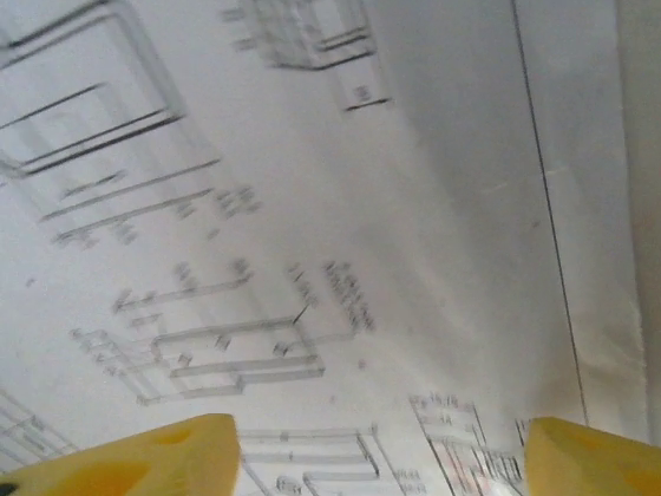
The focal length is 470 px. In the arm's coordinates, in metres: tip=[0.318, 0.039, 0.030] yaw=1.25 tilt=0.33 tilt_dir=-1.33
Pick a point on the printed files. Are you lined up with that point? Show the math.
Printed files: pixel (296, 224)
Where the gripper would land: (400, 379)
Error right in the image ~ -0.022 m
Error up in the image ~ 0.037 m
Image right, in the arm's axes = (cos(yaw), sin(yaw)) = (cos(1.25), sin(1.25)) = (0.315, 0.949)
Image up, in the arm's axes = (-sin(yaw), cos(yaw)) = (-0.949, 0.315)
Move = error right * image right + error up * image up = -0.022 * (0.315, 0.949) + 0.037 * (-0.949, 0.315) = (-0.042, -0.009) m
Goal = tip + move = (0.318, 0.039) + (-0.042, -0.009) = (0.276, 0.030) m
Distance to move = sqrt((-0.042)**2 + (-0.009)**2) = 0.043 m
Lined up (within 0.02 m)? 0.043 >= 0.02, so no
